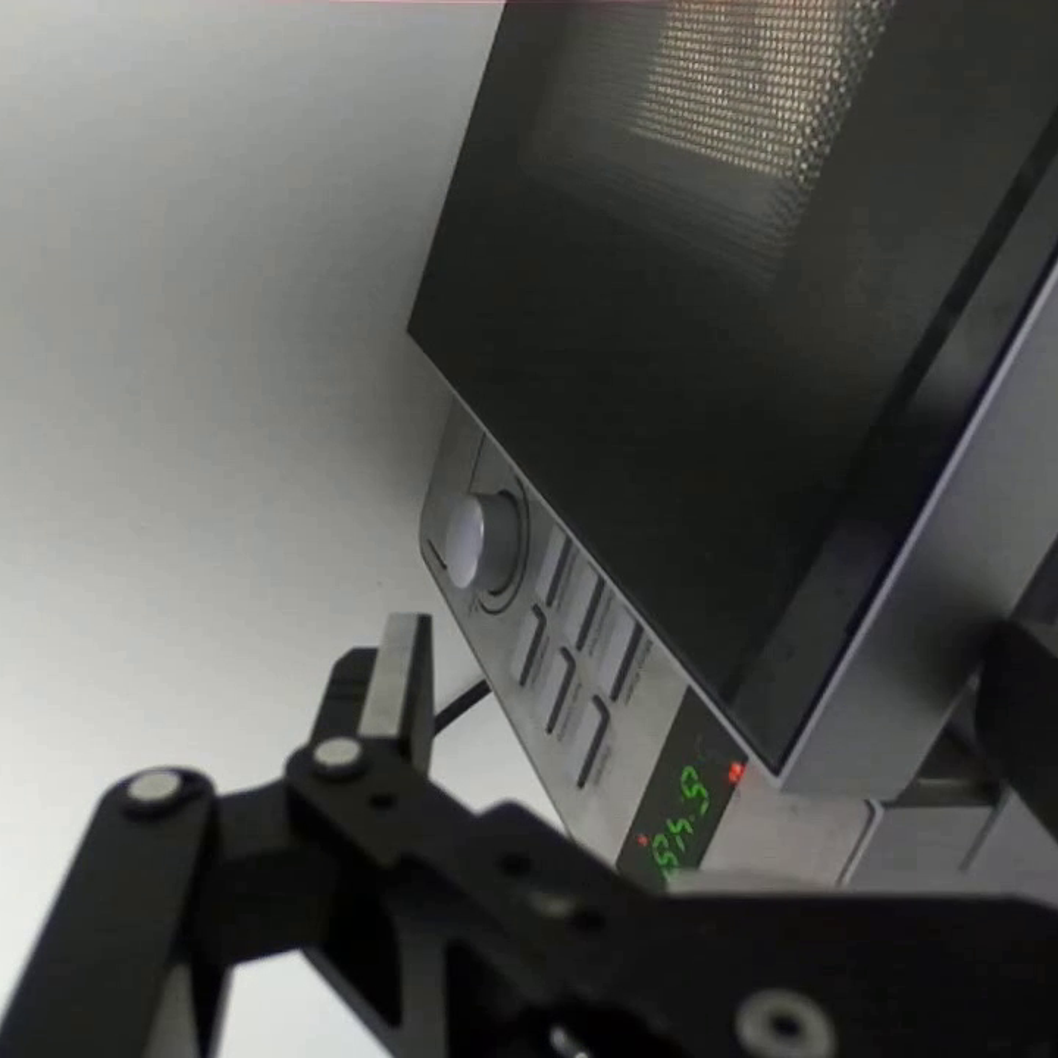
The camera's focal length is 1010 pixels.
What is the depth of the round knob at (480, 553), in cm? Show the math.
Physical size ~ 2.9 cm
Endpoints: (478, 587), (484, 494)
Size in the image = sqrt((484 - 478)**2 + (587 - 494)**2) = 93 px
Distance = focal length * physical size / size in the image = 1010 * 2.9 / 93 = 31.5 cm
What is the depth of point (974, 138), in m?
0.146
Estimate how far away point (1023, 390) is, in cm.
13.8
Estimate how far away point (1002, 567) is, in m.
0.151
